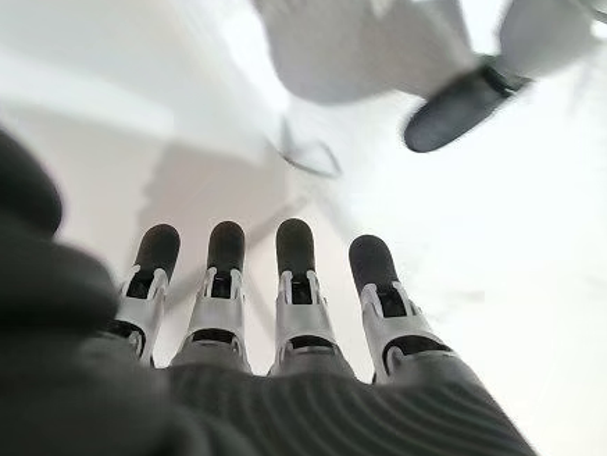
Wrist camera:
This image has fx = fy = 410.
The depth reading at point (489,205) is 54.5 cm.
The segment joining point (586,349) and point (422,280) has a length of 20.0 cm.
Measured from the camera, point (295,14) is 53.5 cm away.
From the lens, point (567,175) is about 53.0 cm away.
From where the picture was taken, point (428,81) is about 52.9 cm away.
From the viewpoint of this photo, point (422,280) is 57.2 cm away.
